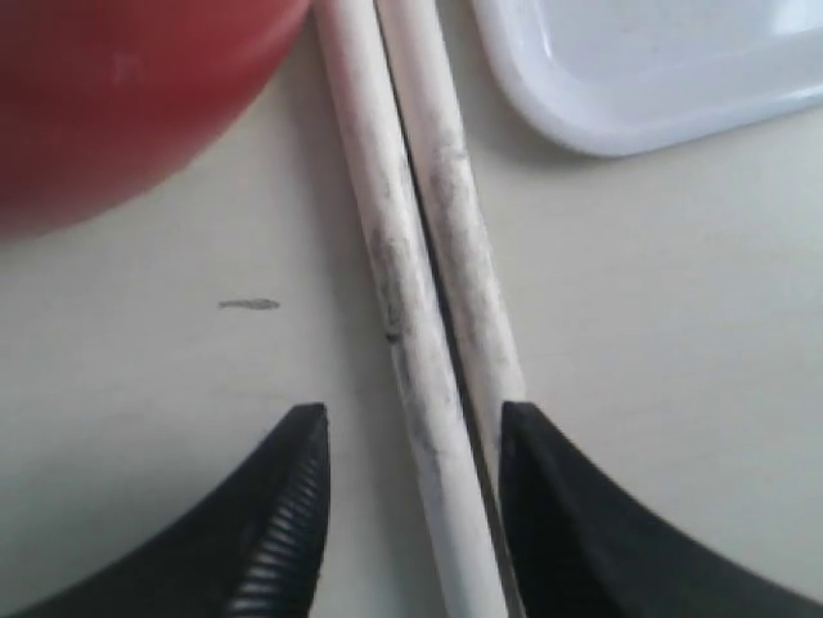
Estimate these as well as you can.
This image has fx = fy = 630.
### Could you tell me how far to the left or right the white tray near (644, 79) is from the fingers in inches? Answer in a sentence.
The left-right offset of the white tray near (644, 79) with respect to the end effector is 2.3 inches to the right.

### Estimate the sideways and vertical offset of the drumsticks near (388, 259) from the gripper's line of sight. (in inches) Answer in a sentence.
Aiming the tool tip at the drumsticks near (388, 259) without moving forward requires 0.3 inches to the left and 1.0 inches up.

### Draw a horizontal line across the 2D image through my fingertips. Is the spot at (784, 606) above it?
No.

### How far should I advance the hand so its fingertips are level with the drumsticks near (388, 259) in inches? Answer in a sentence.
Moving straight along its axis, the tool tip reaches the level of the drumsticks near (388, 259) after 1.5 inches.

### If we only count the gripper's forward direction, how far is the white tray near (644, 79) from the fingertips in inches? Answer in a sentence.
Counting only the direction the gripper points, the white tray near (644, 79) is ahead of the jaw tips by 2.7 inches.

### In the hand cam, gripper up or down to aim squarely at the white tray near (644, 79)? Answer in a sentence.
In the wrist camera image, pointing straight at the white tray near (644, 79) requires the gripper to move up.

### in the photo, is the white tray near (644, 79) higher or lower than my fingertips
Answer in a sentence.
The white tray near (644, 79) is higher in the photo.

